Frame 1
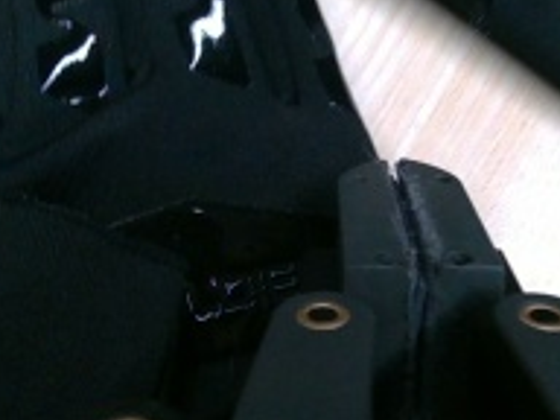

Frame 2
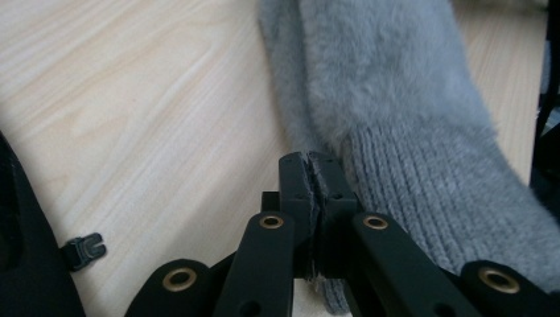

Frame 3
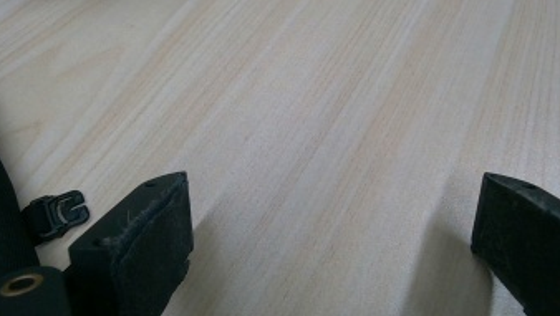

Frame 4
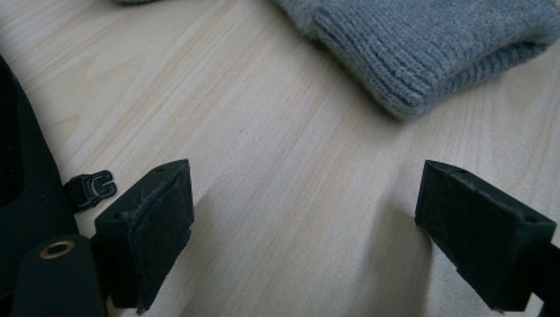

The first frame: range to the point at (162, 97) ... 4.1 inches
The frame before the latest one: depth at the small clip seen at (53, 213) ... 4.1 inches
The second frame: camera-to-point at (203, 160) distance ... 6.2 inches
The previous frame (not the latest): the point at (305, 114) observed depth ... 4.9 inches
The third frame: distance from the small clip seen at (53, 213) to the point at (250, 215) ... 2.2 inches
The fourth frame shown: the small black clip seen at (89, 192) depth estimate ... 4.0 inches
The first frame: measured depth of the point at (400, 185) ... 3.8 inches
